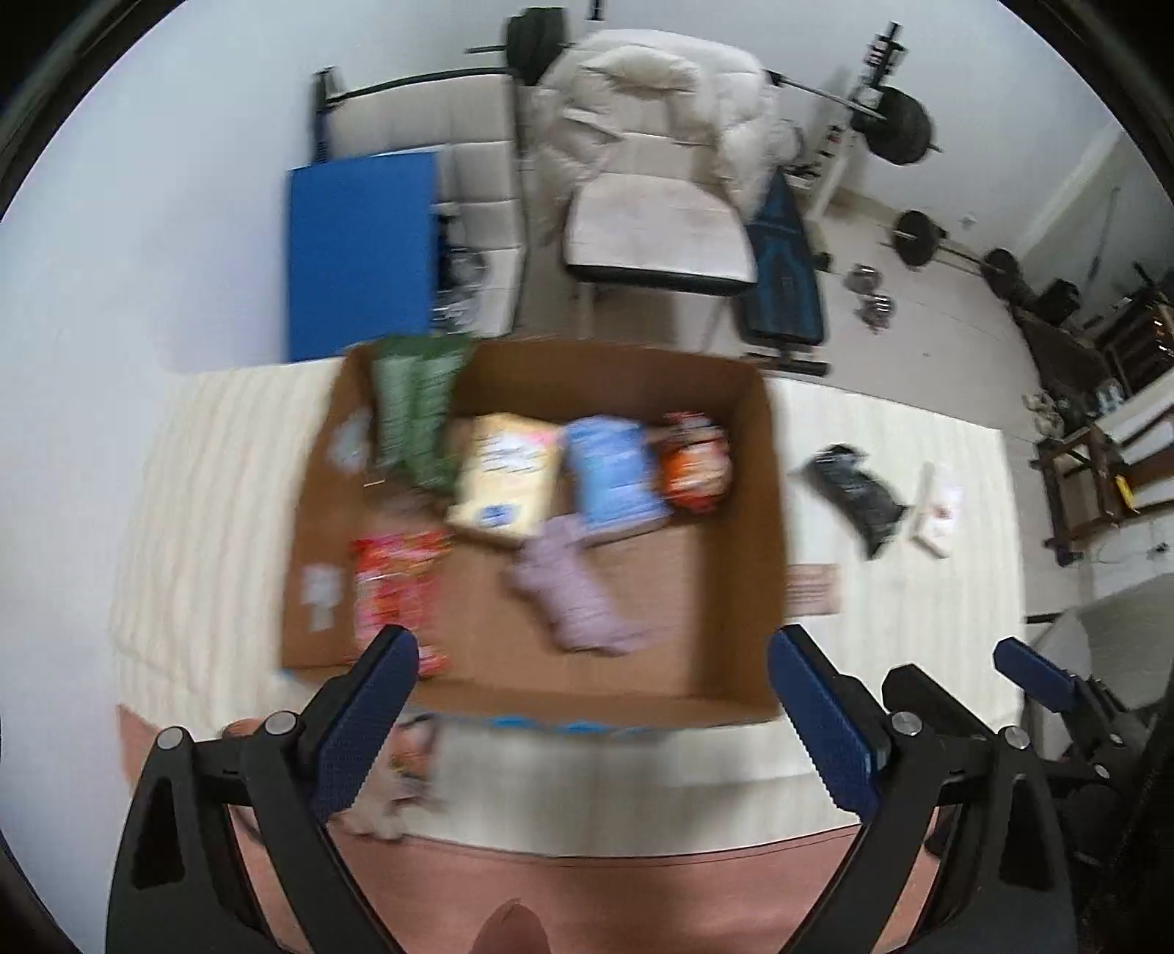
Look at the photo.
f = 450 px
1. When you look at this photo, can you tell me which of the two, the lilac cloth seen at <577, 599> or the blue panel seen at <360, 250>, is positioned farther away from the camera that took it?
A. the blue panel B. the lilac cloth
A
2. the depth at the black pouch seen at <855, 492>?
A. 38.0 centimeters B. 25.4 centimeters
A
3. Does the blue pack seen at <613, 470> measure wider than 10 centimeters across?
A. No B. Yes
A
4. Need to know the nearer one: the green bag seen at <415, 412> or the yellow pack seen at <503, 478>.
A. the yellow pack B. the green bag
B
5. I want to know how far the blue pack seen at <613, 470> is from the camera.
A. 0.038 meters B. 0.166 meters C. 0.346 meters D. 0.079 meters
C
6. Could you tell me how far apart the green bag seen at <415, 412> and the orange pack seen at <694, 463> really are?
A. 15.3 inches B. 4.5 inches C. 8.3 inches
C
